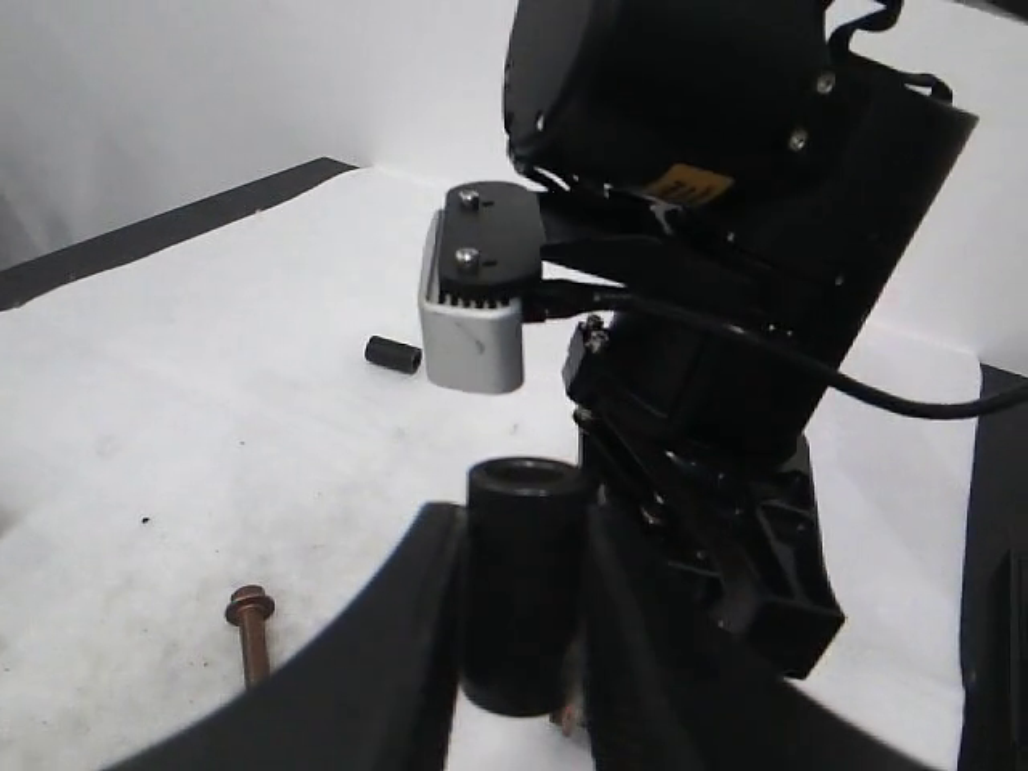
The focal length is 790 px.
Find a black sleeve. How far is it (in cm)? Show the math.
Pixel: (522, 628)
Edges: (515, 717), (533, 458)
Span in pixels = sqrt((533 - 515)**2 + (717 - 458)**2) = 260 px
Real span ~ 3.5 cm
Distance = focal length * real span / span in pixels = 790 * 3.5 / 260 = 10.6 cm
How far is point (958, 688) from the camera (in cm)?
35.0
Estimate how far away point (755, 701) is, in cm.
7.0
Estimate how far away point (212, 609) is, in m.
0.346
